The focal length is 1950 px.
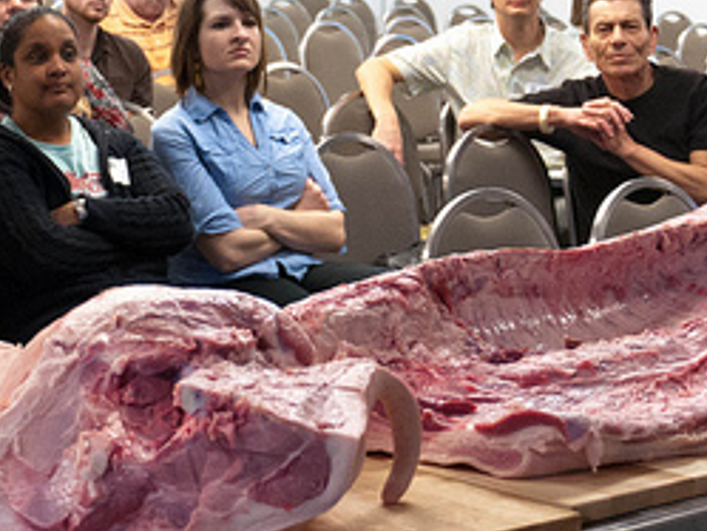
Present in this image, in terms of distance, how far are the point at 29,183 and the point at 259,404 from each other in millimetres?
2490

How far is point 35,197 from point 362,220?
1.27 meters

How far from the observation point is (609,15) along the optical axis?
542 cm

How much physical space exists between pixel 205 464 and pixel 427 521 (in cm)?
21

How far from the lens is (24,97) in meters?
4.28

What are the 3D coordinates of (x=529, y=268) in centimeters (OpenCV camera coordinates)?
(22, 0, 239)

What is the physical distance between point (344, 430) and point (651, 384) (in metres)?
0.55

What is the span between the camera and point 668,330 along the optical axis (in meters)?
2.34

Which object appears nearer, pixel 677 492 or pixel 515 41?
pixel 677 492

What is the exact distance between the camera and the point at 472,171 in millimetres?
5173

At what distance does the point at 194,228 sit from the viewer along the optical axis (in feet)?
14.8

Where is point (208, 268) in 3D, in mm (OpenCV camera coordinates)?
(-341, 6, 4688)

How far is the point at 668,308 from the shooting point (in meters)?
2.40

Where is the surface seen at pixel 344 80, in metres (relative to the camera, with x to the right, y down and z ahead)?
(-0.04, -0.90, 9.56)

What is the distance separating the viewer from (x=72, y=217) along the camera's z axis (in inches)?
165

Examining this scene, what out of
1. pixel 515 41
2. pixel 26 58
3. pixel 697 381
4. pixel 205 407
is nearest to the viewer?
pixel 205 407

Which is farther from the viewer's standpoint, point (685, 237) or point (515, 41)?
point (515, 41)

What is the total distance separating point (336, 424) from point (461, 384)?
431mm

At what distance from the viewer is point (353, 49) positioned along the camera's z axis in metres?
9.67

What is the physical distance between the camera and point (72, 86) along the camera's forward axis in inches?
168

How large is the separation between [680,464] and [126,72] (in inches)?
200

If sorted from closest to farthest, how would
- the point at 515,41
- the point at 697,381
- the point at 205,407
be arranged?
the point at 205,407 < the point at 697,381 < the point at 515,41

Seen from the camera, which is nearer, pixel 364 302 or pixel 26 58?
pixel 364 302
